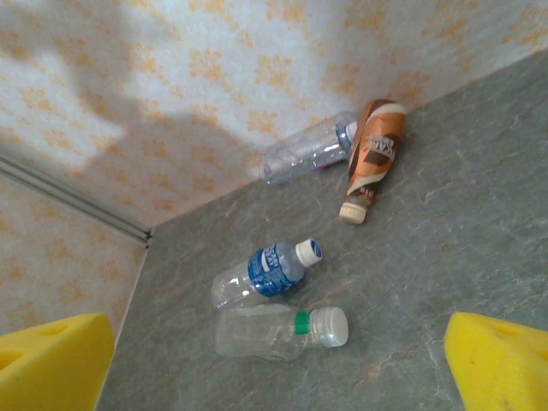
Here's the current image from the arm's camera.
**Drawing a vertical divider line midway between the brown-labelled bottle @ x=379, y=133 and the blue-labelled bottle @ x=275, y=267, which side of it is the brown-labelled bottle @ x=379, y=133 on, left or right?
(A) left
(B) right**
(B) right

**Would a rightward swipe starting at the brown-labelled bottle @ x=379, y=133, as seen by the camera, head toward the blue-labelled bottle @ x=275, y=267?
(A) no
(B) yes**
(A) no

